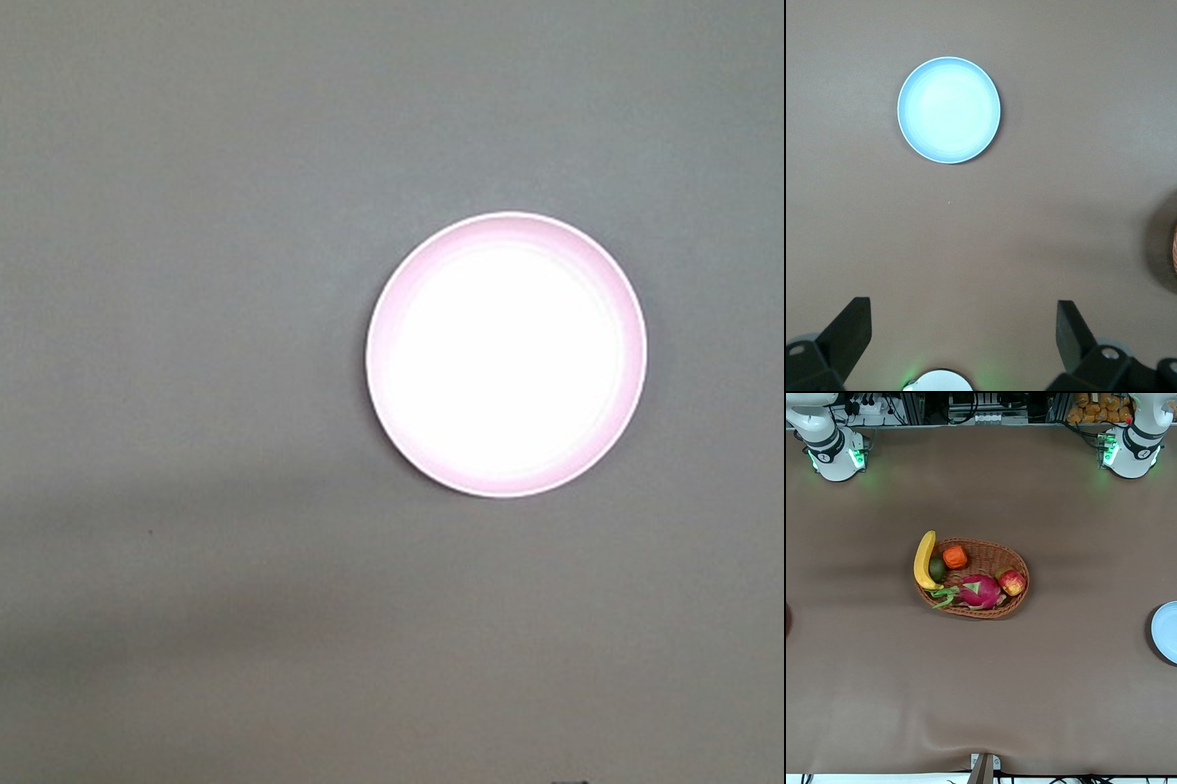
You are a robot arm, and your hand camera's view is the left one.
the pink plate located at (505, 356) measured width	7.9in
